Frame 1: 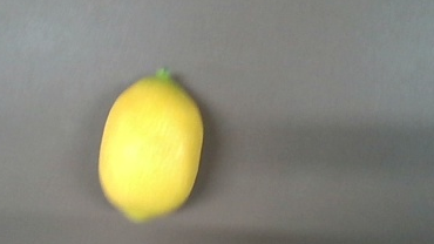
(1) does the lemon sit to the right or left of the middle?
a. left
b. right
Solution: a
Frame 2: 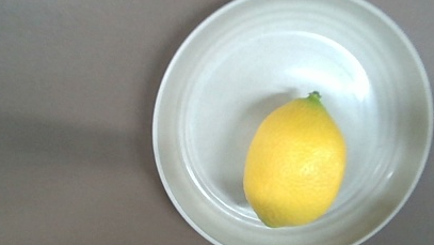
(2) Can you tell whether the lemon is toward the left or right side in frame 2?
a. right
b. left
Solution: a
